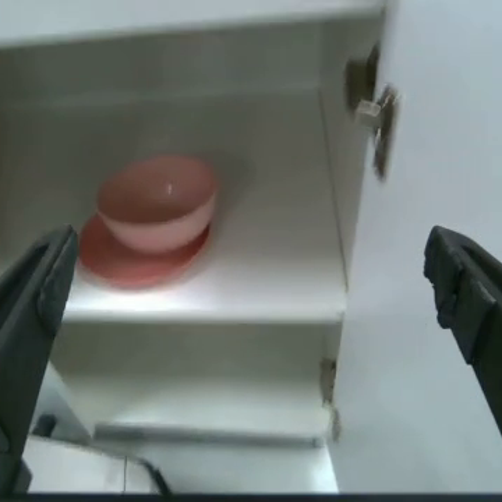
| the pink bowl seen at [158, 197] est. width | 0.14 m |
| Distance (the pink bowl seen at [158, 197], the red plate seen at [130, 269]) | 0.11 m |
